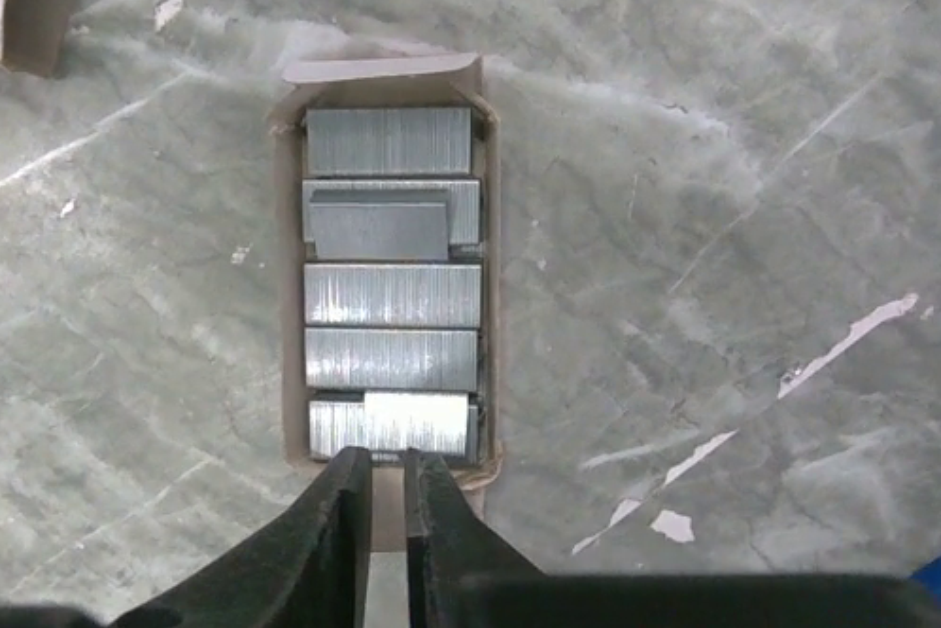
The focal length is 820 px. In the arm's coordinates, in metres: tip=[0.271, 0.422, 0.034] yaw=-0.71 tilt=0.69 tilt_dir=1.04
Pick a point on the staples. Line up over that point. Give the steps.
Staples: pixel (392, 297)
Where the gripper would land: (403, 438)
Error right in the image ~ -0.002 m
Error up in the image ~ 0.029 m
Image right, in the arm's axes = (cos(yaw), sin(yaw)) = (cos(-0.71), sin(-0.71)) = (0.758, -0.652)
Image up, in the arm's axes = (-sin(yaw), cos(yaw)) = (0.652, 0.758)
Move = error right * image right + error up * image up = -0.002 * (0.758, -0.652) + 0.029 * (0.652, 0.758) = (0.017, 0.023) m
Target = tip + move = (0.271, 0.422) + (0.017, 0.023) = (0.288, 0.445) m
Distance to move = sqrt(0.017**2 + 0.023**2) = 0.029 m
Already lined up (within 0.02 m)? 0.029 >= 0.02, so no
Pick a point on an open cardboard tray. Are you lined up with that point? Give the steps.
Open cardboard tray: pixel (290, 292)
Where the gripper would land: (403, 438)
Error right in the image ~ -0.025 m
Error up in the image ~ 0.029 m
Image right, in the arm's axes = (cos(yaw), sin(yaw)) = (cos(-0.71), sin(-0.71)) = (0.758, -0.652)
Image up, in the arm's axes = (-sin(yaw), cos(yaw)) = (0.652, 0.758)
Move = error right * image right + error up * image up = -0.025 * (0.758, -0.652) + 0.029 * (0.652, 0.758) = (0.000, 0.038) m
Target = tip + move = (0.271, 0.422) + (0.000, 0.038) = (0.271, 0.460) m
Distance to move = sqrt(0.000**2 + 0.038**2) = 0.038 m
Lined up (within 0.02 m)? 0.038 >= 0.02, so no
